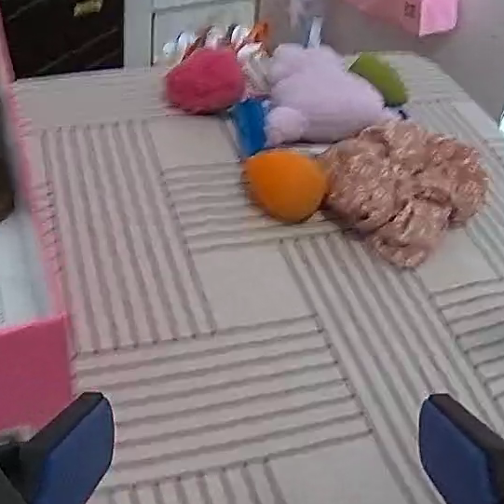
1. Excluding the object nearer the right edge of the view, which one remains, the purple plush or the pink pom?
the pink pom
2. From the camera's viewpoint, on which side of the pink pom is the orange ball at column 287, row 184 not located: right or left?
left
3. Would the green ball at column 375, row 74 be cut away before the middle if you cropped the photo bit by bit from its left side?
no
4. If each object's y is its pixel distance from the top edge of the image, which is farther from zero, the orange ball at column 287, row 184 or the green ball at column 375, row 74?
the orange ball
